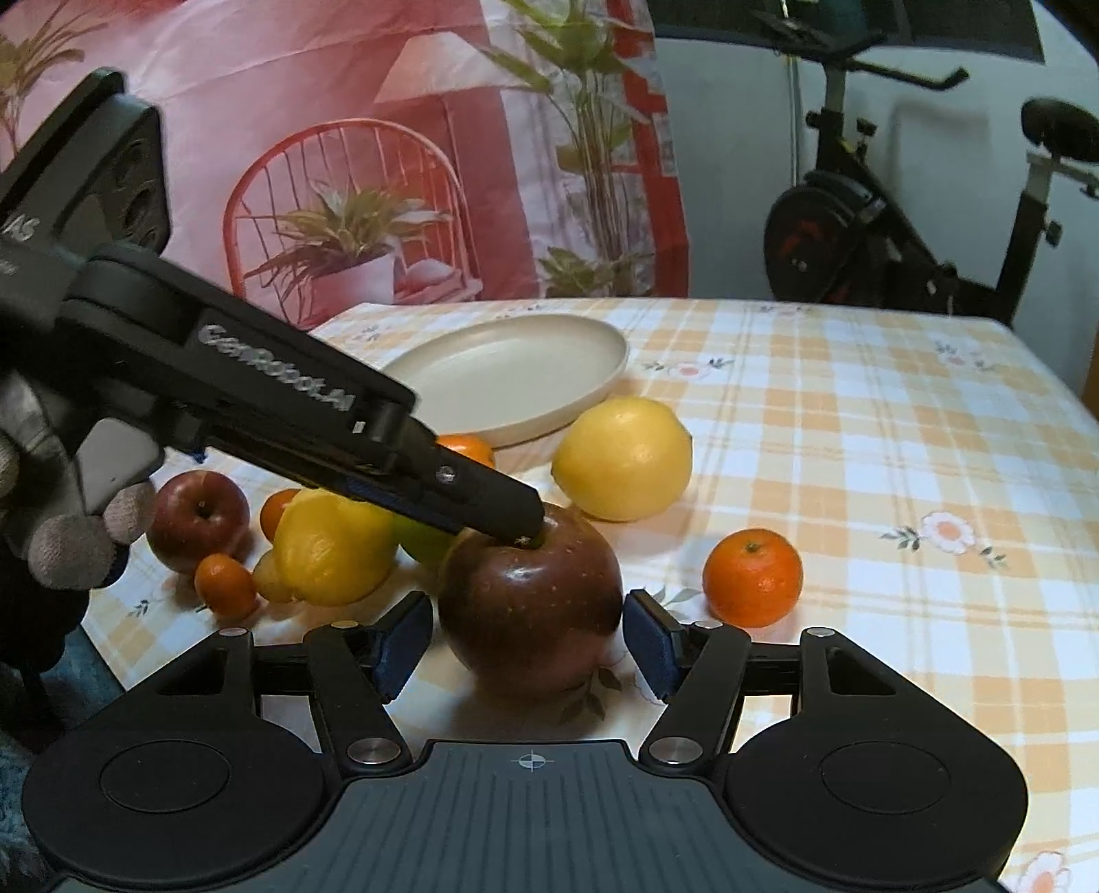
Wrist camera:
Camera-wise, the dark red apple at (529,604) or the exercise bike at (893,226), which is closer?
The dark red apple.
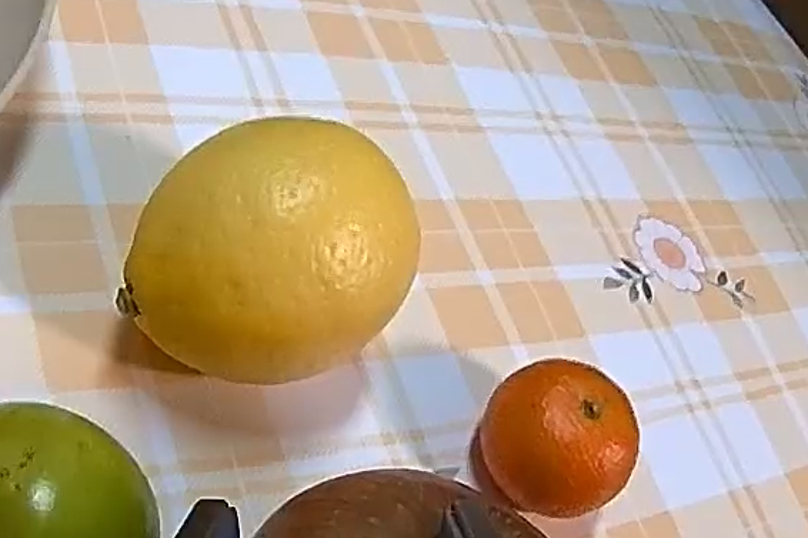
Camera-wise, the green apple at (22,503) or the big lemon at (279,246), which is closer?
The green apple.
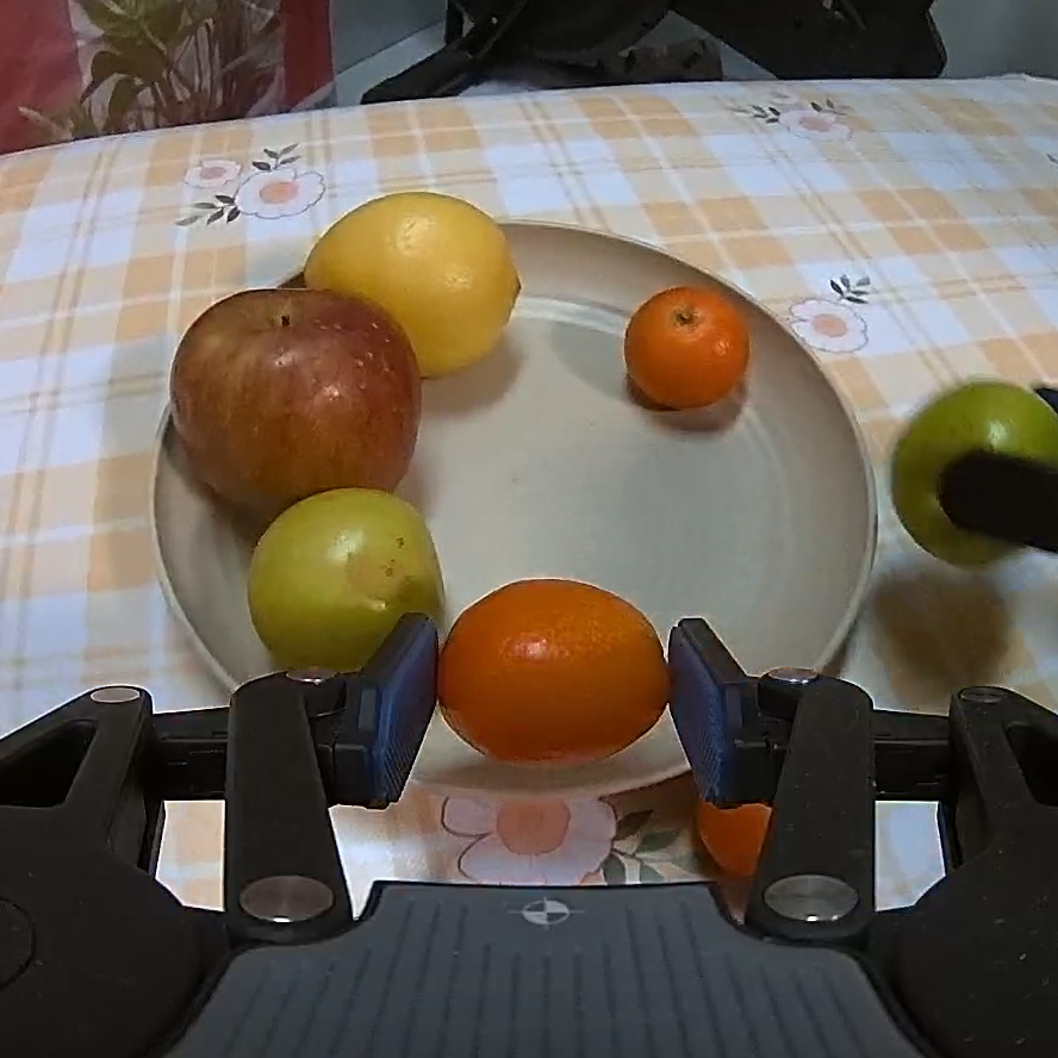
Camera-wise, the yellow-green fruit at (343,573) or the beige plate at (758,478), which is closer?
The yellow-green fruit.
